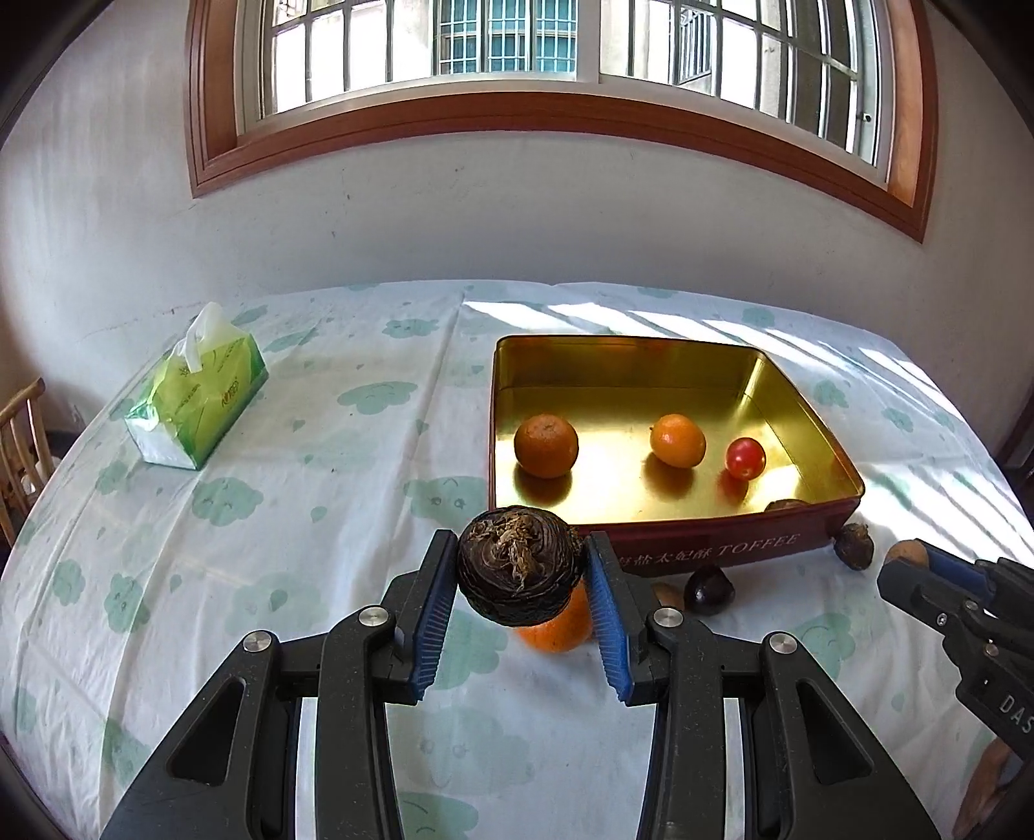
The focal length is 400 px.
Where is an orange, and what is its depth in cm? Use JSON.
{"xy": [543, 441], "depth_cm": 23.9}
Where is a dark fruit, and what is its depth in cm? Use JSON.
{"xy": [709, 590], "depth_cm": 17.3}
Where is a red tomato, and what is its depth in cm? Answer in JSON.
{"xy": [744, 456], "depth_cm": 23.8}
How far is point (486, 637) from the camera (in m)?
0.176
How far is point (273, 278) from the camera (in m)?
0.629
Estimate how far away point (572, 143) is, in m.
0.479
